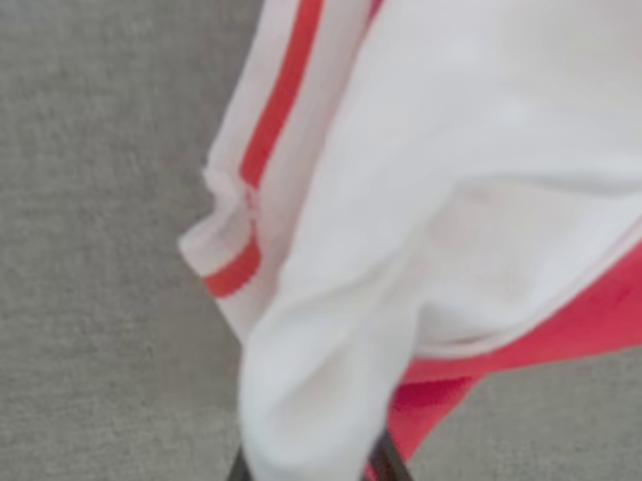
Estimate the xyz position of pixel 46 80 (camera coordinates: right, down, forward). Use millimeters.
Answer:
(-51, -29, 123)

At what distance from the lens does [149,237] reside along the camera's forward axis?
5.20 inches

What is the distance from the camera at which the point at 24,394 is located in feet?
0.450

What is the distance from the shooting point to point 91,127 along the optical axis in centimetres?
12.6

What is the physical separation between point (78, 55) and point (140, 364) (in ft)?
0.207

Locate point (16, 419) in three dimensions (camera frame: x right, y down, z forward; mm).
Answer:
(-67, 39, 138)

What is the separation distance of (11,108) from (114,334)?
0.048m

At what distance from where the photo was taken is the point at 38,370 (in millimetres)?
136

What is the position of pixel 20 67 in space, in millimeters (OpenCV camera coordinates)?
(-55, -31, 121)

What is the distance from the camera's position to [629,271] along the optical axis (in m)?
0.140

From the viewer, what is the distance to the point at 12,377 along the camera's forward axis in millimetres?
136

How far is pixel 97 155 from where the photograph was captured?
0.128 m

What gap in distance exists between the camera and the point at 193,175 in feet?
0.427

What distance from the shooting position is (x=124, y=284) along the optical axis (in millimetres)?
134
